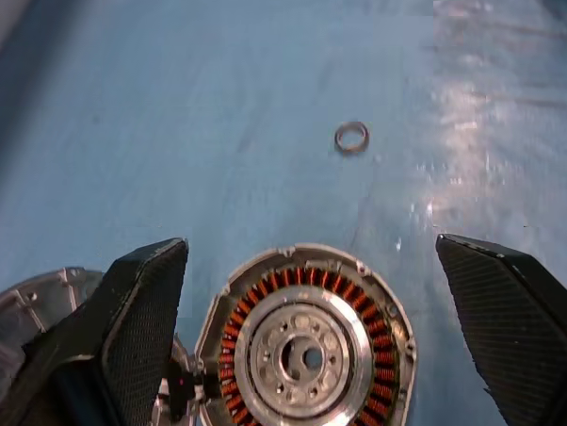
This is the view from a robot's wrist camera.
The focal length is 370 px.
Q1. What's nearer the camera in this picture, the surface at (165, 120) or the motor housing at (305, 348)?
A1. motor housing at (305, 348)

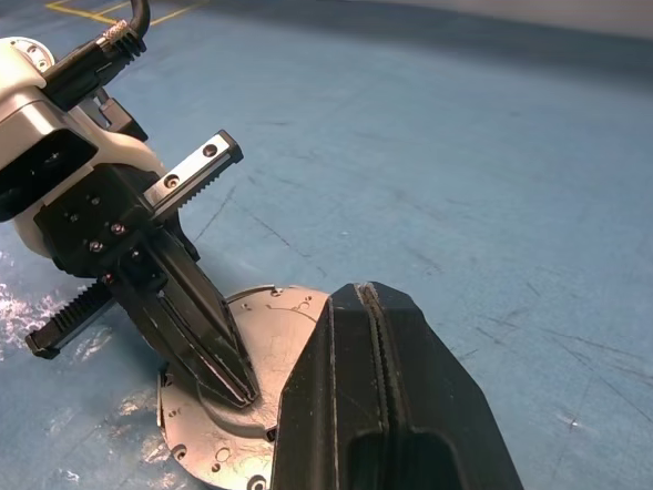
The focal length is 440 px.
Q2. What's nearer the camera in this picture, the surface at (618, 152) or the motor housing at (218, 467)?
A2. motor housing at (218, 467)

